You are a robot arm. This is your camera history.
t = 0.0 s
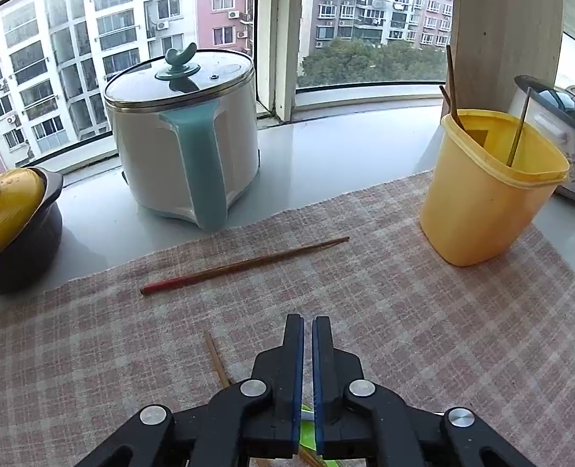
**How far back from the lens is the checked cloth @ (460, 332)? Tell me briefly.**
Depth: 26.5cm.

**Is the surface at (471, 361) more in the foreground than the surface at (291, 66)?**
yes

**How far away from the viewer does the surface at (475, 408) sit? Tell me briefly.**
I'd estimate 21.3cm.

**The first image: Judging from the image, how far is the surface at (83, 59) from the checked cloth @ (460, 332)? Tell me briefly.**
I'd say 59.5cm.

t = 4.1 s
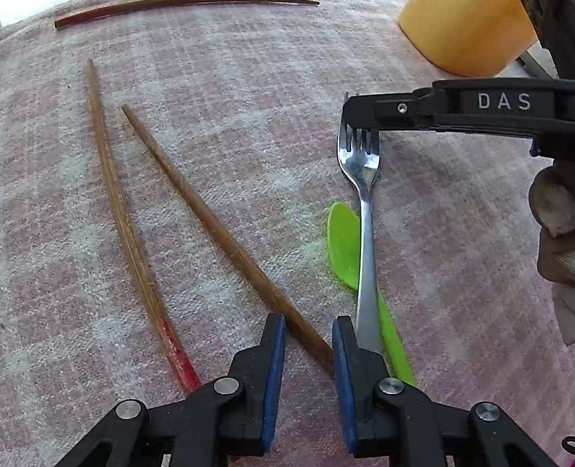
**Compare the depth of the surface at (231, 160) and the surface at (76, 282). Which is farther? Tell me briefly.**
That's the surface at (231, 160).

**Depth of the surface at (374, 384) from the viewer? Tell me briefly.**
Depth: 7.7cm.

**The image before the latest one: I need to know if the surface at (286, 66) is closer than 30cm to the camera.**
no

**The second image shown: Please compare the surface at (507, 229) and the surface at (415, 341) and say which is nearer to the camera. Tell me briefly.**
Closer: the surface at (415, 341)

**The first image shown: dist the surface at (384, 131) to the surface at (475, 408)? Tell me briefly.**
45.1cm

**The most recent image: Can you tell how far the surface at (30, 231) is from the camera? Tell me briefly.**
That's 10.9cm.

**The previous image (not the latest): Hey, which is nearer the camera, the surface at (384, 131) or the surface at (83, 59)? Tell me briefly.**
The surface at (83, 59) is the nearer one.

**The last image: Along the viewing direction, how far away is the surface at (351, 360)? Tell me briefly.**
It's 8.9cm away.

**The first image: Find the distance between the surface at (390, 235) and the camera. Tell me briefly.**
Approximately 34.7cm.

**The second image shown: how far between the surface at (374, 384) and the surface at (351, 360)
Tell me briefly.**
Just about 1.3cm.

